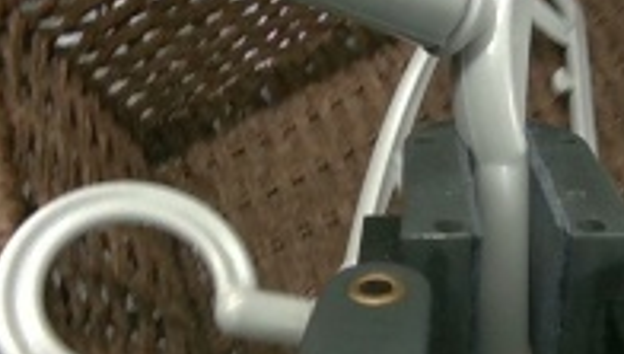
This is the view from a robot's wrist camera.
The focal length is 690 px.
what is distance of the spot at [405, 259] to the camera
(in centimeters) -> 7.9 cm
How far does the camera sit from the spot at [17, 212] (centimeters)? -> 20.4 cm
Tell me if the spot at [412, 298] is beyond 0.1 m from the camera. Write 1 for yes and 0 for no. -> 0
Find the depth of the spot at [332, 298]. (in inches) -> 2.9 in
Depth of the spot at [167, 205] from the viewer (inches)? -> 7.9 in
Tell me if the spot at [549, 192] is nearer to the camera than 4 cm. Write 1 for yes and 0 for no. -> 0
